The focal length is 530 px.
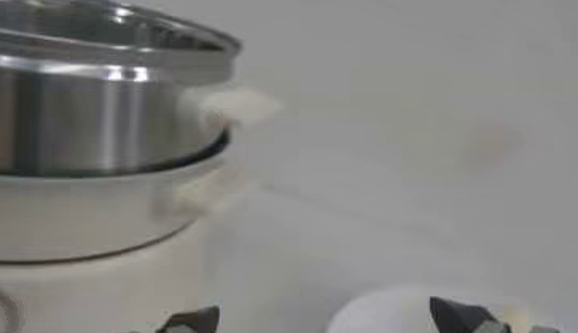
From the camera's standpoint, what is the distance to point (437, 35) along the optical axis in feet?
2.02

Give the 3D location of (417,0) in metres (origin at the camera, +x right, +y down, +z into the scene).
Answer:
(0.150, -0.192, 0.614)

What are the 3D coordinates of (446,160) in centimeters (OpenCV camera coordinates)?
(19.3, -0.7, 63.8)

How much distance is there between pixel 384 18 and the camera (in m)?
0.63

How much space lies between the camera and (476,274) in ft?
2.15

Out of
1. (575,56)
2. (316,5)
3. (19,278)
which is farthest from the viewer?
(316,5)

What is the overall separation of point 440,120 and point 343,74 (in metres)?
0.13

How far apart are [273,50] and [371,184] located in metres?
0.21

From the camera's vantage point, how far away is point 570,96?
0.58 m

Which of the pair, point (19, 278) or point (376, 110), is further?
point (376, 110)

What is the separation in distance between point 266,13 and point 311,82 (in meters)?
0.11

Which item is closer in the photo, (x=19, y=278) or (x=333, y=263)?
(x=19, y=278)

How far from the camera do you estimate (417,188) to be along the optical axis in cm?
65.5

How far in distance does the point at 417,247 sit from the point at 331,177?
0.14 metres

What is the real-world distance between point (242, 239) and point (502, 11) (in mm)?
394

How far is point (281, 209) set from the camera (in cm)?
71.0

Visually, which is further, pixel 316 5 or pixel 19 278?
pixel 316 5

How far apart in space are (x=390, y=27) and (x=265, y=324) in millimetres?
372

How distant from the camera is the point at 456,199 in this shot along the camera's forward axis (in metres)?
0.64

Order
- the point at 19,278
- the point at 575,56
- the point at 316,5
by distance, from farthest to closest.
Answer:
the point at 316,5
the point at 575,56
the point at 19,278

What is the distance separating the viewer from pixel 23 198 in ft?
0.88

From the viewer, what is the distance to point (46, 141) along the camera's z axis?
276mm

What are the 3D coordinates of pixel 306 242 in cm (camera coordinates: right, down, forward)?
(2.3, 10.0, 68.0)
